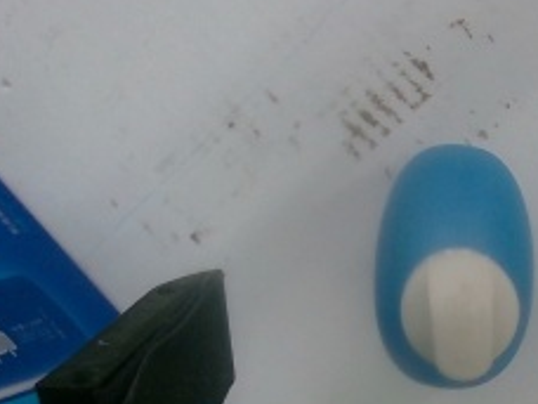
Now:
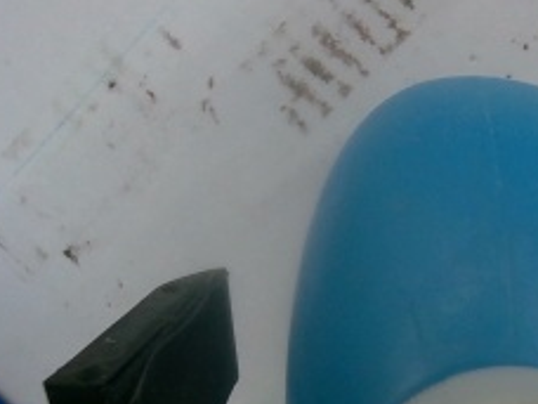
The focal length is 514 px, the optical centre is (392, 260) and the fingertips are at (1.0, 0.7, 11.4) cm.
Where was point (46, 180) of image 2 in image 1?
[182, 187]
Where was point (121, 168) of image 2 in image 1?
[233, 181]
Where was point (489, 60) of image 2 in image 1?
[483, 114]
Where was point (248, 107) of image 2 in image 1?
[321, 142]
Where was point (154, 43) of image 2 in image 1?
[260, 99]
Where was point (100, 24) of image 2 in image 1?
[225, 85]
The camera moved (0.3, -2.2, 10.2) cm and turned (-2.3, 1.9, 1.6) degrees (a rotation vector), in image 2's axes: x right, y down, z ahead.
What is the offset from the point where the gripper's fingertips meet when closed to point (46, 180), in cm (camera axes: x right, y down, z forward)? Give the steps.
In image 1: (182, 187)
Lens distortion: small
Corrected for the turn = (182, 187) rotated by (2.3, -1.9, -1.6) degrees = (158, 171)
Shift in x = 158 - 46 = 112 px
Pixels from centre = 158 - 392 = -234 px
Depth = (focal length * move right - pixels from centre * move ahead) / shift = (514 * 0.3 - (-234) * 10.2) / 112 = (154.2 - (-2386.8)) / 112 = 2541 / 112 = 22.7 cm
Right of the camera ≈ -15.5 cm
Down from the camera ≈ -3.6 cm
From the fingertips = (right, down, depth) - fingertips = (-15.5, -3.6, 22.7) - (1.0, 0.7, 11.4) = (-16.5, -4.3, 11.3) cm
Is that point where the fingertips would close? no
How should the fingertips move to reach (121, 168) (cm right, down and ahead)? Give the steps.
In image 1: (233, 181)
Lens distortion: small
Corrected for the turn = (233, 181) rotated by (2.3, -1.9, -1.6) degrees = (210, 164)
Shift in x = 210 - 121 = 89 px
Pixels from centre = 210 - 392 = -182 px
Depth = (focal length * move right - pixels from centre * move ahead) / shift = (514 * 0.3 - (-182) * 10.2) / 89 = (154.2 - (-1856.4)) / 89 = 2010.6 / 89 = 22.6 cm
Right of the camera = (x - centre x) * depth / focal length = (121 - 392) * 22.6 / 514 = -11.9 cm
Down from the camera = (y - centre y) * depth / focal length = (168 - 260) * 22.6 / 514 = -4.0 cm
From the fingertips = (right, down, depth) - fingertips = (-11.9, -4.0, 22.6) - (1.0, 0.7, 11.4) = (-12.9, -4.7, 11.2) cm
Is that point where the fingertips would close? no
